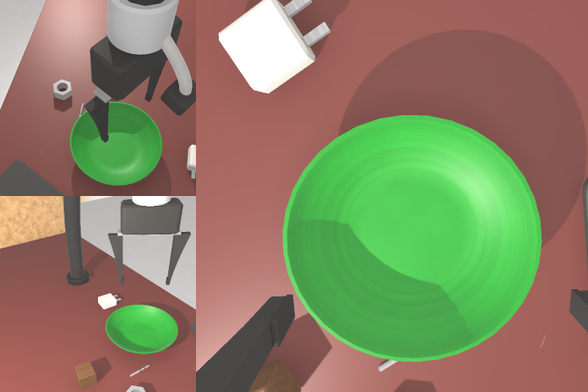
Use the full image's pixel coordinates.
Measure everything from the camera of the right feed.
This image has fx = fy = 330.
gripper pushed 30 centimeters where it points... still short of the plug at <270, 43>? No
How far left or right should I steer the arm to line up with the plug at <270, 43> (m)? Left by 0.094 meters
